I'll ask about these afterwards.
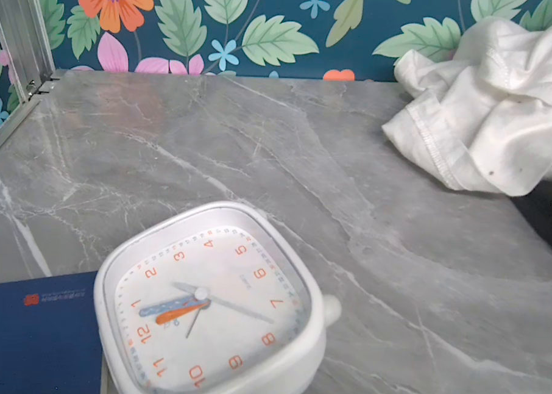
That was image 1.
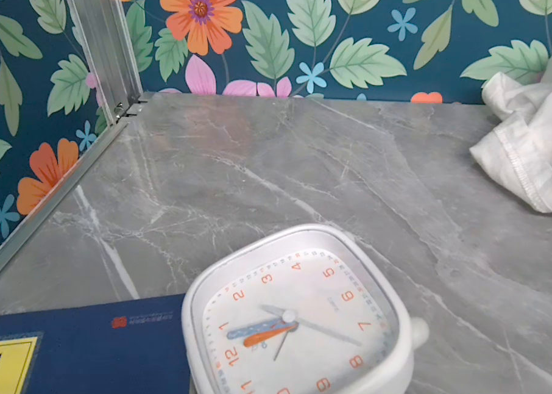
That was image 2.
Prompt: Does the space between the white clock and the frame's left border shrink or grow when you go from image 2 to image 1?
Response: Shrink

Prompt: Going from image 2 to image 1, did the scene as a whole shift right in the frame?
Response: No

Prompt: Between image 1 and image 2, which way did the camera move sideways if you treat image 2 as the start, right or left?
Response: Right

